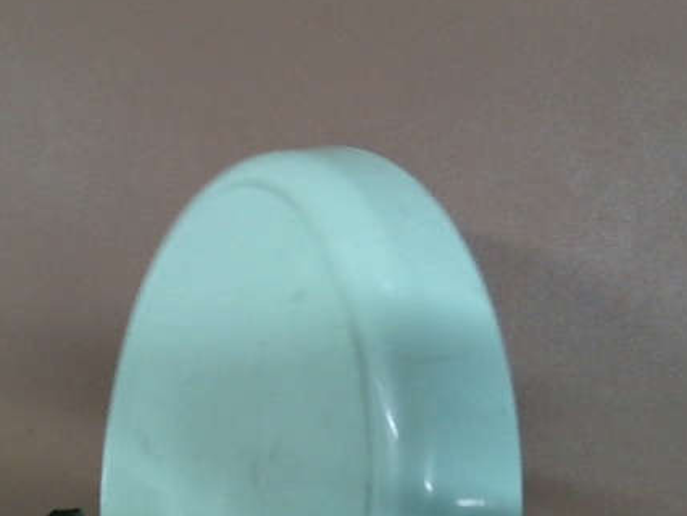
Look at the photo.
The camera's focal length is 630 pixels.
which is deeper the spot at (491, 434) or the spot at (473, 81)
The spot at (473, 81).
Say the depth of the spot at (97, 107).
263mm.
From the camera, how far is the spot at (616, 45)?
232mm.
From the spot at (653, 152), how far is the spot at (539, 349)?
80mm.
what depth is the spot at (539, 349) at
225mm.
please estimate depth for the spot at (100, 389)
254mm.
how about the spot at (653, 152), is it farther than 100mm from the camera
Yep.
